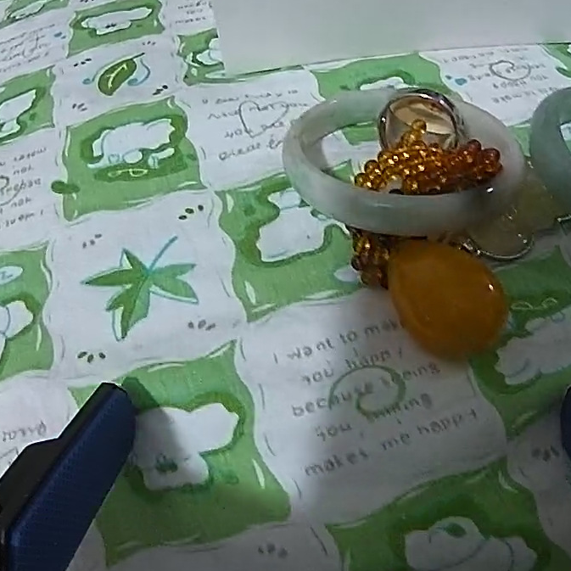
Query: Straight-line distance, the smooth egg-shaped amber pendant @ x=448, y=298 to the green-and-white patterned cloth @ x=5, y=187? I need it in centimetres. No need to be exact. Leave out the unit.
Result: 14
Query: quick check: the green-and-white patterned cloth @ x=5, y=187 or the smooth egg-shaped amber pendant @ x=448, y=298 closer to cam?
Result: smooth egg-shaped amber pendant
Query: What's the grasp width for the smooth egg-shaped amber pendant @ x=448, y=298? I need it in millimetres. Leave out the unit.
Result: 24
